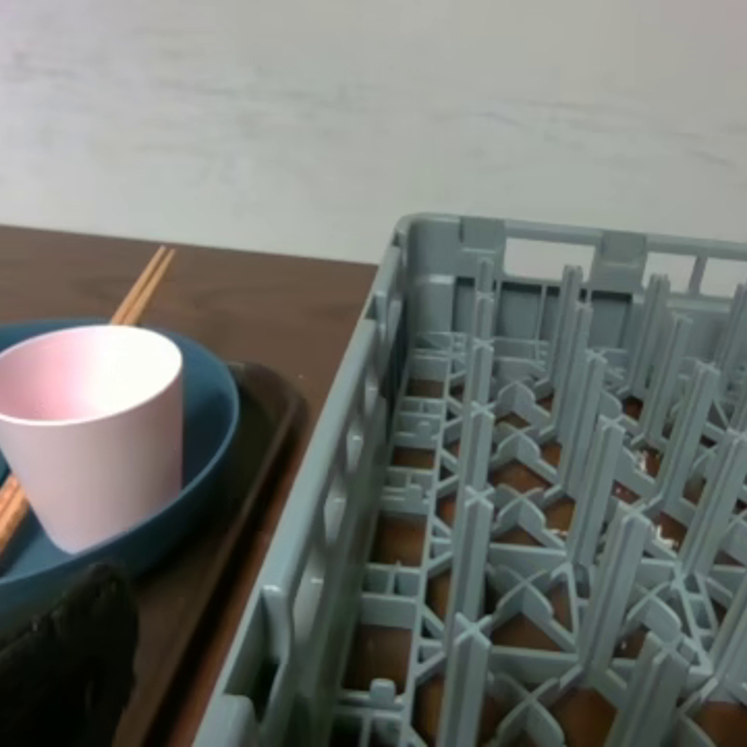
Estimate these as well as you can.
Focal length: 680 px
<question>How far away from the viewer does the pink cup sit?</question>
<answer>0.306 m</answer>
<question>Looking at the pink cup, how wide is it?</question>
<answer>0.072 m</answer>
